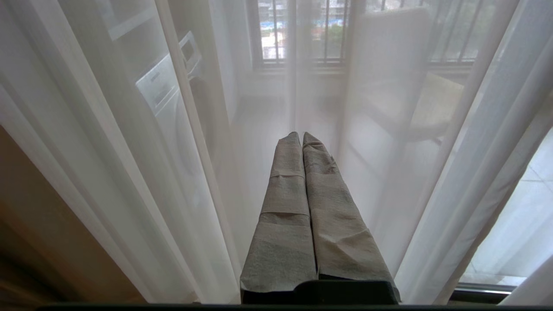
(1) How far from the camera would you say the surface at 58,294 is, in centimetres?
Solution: It's about 90.6 cm away.
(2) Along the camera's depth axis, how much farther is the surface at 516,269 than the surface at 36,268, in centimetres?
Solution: It's 34.7 cm farther away.
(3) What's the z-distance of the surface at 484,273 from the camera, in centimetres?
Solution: Somewhere near 123.8 cm.
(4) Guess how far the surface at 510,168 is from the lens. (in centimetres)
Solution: Somewhere near 45.5 cm.
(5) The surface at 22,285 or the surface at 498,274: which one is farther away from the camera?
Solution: My answer is the surface at 498,274.
